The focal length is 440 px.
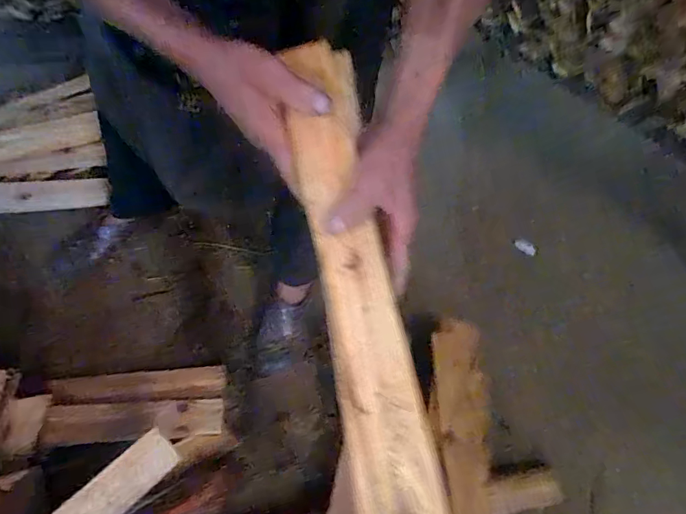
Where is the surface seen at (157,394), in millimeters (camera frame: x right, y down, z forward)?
(-284, 210, 669)

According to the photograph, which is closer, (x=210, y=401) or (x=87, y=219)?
(x=210, y=401)

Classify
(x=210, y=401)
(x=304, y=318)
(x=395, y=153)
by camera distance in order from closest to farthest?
(x=395, y=153) < (x=210, y=401) < (x=304, y=318)

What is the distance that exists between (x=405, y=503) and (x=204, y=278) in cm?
56.1

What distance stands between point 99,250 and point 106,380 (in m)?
0.281

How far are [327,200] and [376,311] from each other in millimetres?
101

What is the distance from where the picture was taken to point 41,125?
910mm

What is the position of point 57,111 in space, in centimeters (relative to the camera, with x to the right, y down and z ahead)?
(-60.6, -31.0, 92.4)

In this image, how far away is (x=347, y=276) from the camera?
376 mm

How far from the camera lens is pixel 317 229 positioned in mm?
375

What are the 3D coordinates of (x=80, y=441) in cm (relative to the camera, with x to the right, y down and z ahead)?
(-34.8, 24.4, 57.8)

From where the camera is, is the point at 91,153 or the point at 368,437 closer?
the point at 368,437

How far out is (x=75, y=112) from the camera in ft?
3.057

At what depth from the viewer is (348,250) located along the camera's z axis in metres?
0.372

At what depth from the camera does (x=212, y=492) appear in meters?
0.608

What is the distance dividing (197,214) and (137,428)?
1.305 ft

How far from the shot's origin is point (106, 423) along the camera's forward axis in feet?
1.996

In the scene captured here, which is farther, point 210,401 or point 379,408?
point 210,401

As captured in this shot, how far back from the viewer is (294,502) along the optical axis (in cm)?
62.8

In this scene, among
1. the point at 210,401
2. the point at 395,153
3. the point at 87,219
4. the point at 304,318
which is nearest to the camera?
the point at 395,153

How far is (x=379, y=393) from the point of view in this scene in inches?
14.66

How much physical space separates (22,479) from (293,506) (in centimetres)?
34.1

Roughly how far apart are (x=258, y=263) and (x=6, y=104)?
650mm
